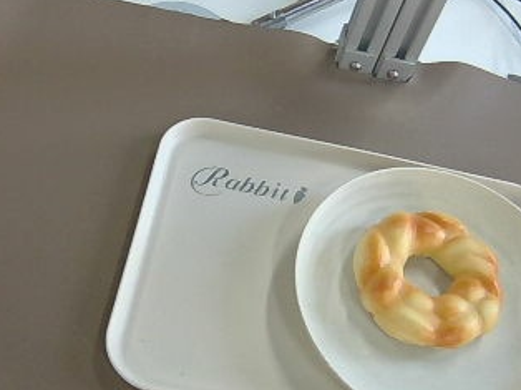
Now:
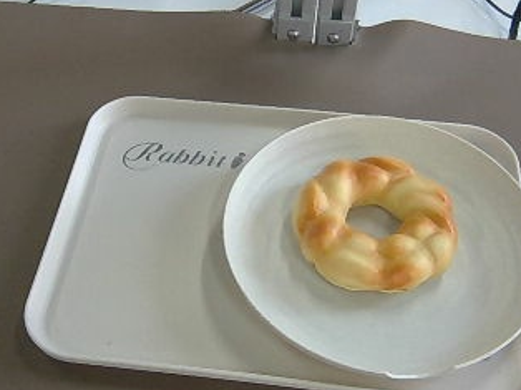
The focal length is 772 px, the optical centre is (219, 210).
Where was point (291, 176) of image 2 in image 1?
[351, 220]
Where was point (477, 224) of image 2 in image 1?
[516, 286]
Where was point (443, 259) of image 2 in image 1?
[490, 323]
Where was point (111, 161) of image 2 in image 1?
[181, 184]
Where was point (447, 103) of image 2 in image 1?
[492, 155]
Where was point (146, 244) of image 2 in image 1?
[215, 275]
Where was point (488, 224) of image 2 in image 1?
out of view
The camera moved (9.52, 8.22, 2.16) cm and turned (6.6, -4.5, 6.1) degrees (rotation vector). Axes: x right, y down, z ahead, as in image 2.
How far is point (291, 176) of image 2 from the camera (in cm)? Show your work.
In image 1: (351, 220)
Lens distortion: small
Corrected for the turn = (351, 220) rotated by (-6.6, 4.5, -6.1) degrees = (421, 292)
Disparity in x = 421 - 291 = 130 px
Pixels from centre = 421 - 219 = 202 px
Depth = (focal length × move right - pixels from centre × move ahead) / disparity = (772 × 9.52 - 202 × 2.16) / 130 = (7349.44 - 436.32) / 130 = 6913.12 / 130 = 53.2 cm
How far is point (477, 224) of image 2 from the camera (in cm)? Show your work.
In image 1: (516, 286)
Lens distortion: small
Corrected for the turn = (516, 286) rotated by (-6.6, 4.5, -6.1) degrees = (605, 344)
Disparity in x = 605 - 477 = 128 px
Pixels from centre = 605 - 219 = 386 px
Depth = (focal length × move right - pixels from centre × move ahead) / disparity = (772 × 9.52 - 386 × 2.16) / 128 = (7349.44 - 833.76) / 128 = 6515.68 / 128 = 50.9 cm
